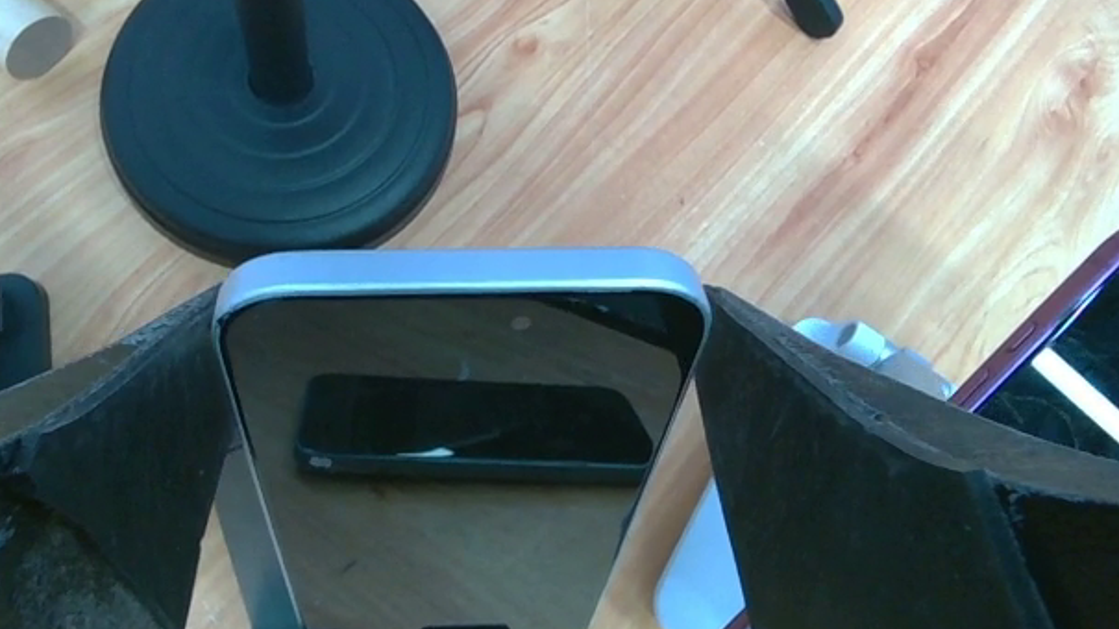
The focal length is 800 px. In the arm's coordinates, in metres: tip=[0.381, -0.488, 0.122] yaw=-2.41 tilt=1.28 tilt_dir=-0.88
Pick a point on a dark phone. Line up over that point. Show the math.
Dark phone: at (417, 428)
Where the gripper would land: (471, 302)
Offset right in the image ≈ -0.009 m
Offset up in the image ≈ -0.024 m
Image right, in the arm's axes = (cos(yaw), sin(yaw)) = (cos(-2.41), sin(-2.41)) = (-0.744, -0.668)
Image up, in the arm's axes = (-sin(yaw), cos(yaw)) = (0.668, -0.744)
Move = offset right × image right + offset up × image up = -0.009 × (-0.744, -0.668) + (-0.024) × (0.668, -0.744) = (-0.009, 0.024) m
Goal = tip + move = (0.381, -0.488) + (-0.009, 0.024) = (0.372, -0.464) m
Distance to move = √((-0.009)² + 0.024²) = 0.026 m
Lined up to begin with (within 0.02 m)? 0.026 ≥ 0.02, so no
